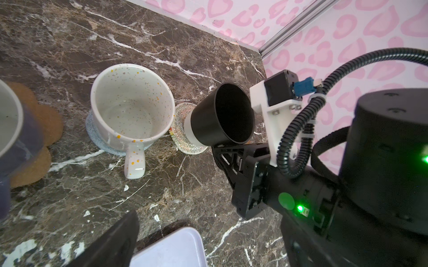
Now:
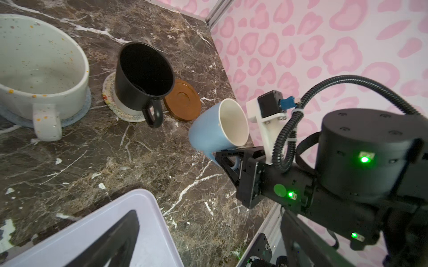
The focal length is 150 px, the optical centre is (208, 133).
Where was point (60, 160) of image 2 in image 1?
[127, 187]
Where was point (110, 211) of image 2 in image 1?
[160, 246]
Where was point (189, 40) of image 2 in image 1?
[244, 71]
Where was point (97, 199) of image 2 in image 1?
[151, 231]
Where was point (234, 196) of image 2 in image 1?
[273, 246]
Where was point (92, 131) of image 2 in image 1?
[155, 160]
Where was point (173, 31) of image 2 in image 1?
[231, 63]
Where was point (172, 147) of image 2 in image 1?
[220, 183]
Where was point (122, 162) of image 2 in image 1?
[176, 194]
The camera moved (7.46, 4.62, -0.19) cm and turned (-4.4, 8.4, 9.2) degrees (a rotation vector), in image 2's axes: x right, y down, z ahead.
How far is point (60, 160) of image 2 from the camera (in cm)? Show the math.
Match in image 1: (127, 187)
Lens distortion: small
With the camera's turn undone = (127, 187) rotated by (4.4, -8.4, -9.2) degrees = (109, 193)
Parallax in x = 109 - 60 = 49 px
Pixels from centre = 109 - 208 = -99 px
Depth = (focal length * move right - pixels from centre * move ahead) / parallax = (150 * 7.46 - (-99) * (-0.19)) / 49 = (1119 - 18.81) / 49 = 1100.19 / 49 = 22.5 cm
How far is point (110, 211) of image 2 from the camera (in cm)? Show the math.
Match in image 1: (160, 246)
Lens distortion: small, but non-square pixels can throw off triangulation
Depth by eye ≈ 24.2 cm
